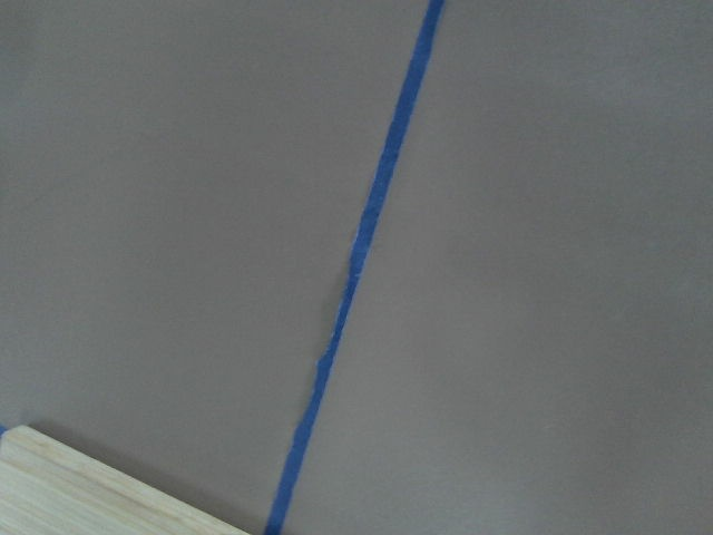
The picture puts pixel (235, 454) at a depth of 320 mm.
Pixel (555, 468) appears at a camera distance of 264 mm.
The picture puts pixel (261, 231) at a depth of 307 mm.
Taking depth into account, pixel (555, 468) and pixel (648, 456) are 44 mm apart.
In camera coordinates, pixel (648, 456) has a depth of 251 mm.
